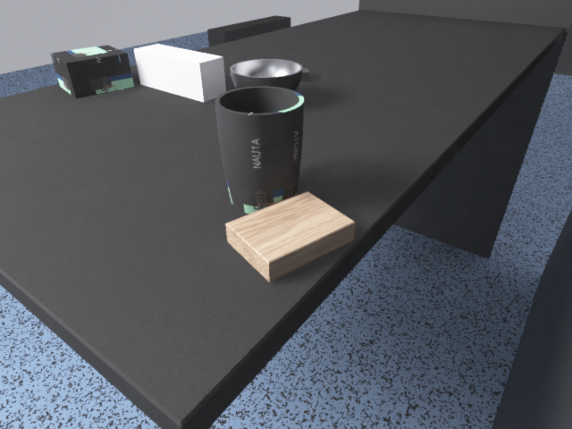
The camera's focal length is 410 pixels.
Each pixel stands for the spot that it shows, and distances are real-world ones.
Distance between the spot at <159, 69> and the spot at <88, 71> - 117 mm
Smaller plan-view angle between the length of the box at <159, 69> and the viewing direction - 52 degrees
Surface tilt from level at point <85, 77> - 90 degrees
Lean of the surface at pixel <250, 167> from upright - 3 degrees
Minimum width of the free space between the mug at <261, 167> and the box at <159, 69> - 271 mm
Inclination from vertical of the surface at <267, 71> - 17 degrees
